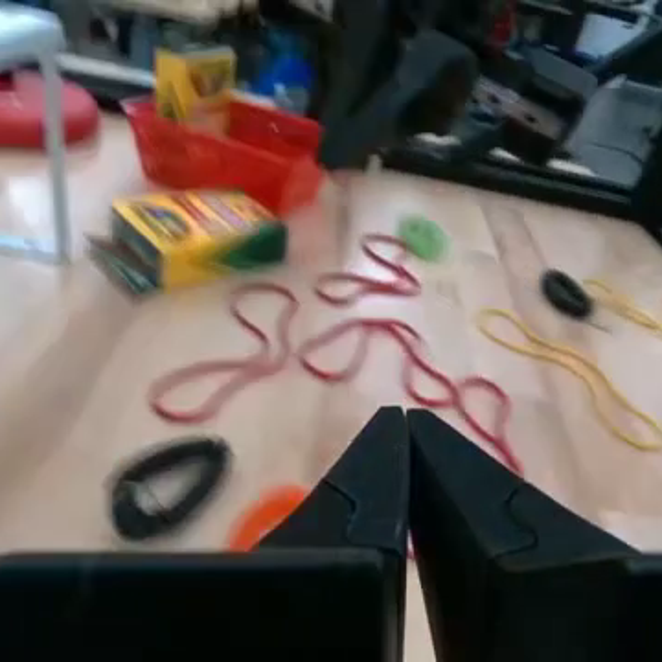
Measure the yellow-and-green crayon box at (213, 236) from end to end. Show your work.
Actual size: about 10.6 cm
Edge pixels: (122, 243), (286, 231)
Size in pixels = sqrt((286 - 122)^2 + (243 - 231)^2) = 164 px
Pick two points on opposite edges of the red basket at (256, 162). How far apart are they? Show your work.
Actual size: about 15.4 cm
Edge pixels: (132, 124), (322, 173)
Size in pixels = sqrt((322 - 132)^2 + (173 - 124)^2) = 196 px
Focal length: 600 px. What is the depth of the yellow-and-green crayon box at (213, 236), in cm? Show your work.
Depth = focal length * actual size / size in pixels = 600 * 10.6 / 164 = 38.8 cm
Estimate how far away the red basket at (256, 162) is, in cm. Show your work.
Depth = focal length * actual size / size in pixels = 600 * 15.4 / 196 = 47.1 cm
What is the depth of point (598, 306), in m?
0.473
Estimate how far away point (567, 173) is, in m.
0.685
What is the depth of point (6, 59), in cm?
26.9
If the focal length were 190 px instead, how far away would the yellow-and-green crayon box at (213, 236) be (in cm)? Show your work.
Depth = focal length * actual size / size in pixels = 190 * 10.6 / 164 = 12.3 cm
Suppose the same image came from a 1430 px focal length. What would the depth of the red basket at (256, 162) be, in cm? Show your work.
Depth = focal length * actual size / size in pixels = 1430 * 15.4 / 196 = 112.4 cm
